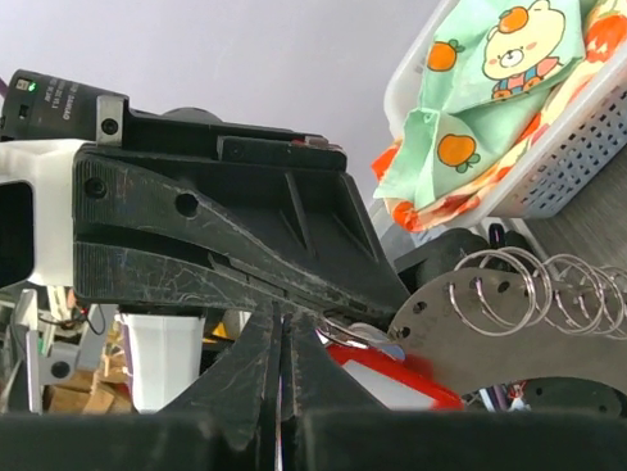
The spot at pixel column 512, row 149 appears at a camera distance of 45.2 cm.
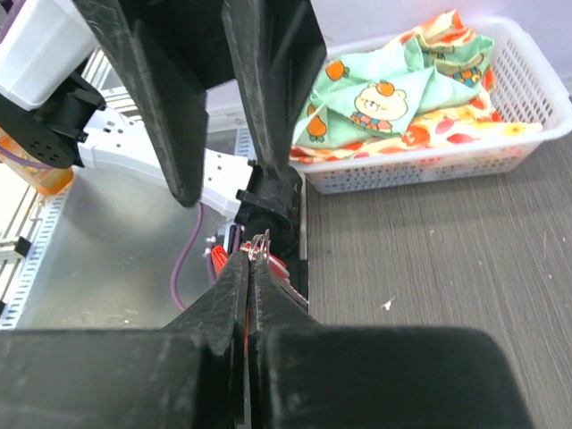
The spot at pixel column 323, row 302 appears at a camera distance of 50.7 cm.
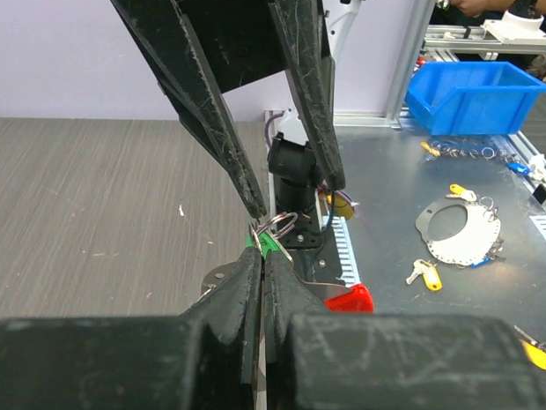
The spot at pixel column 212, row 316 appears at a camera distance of 8.0 cm.
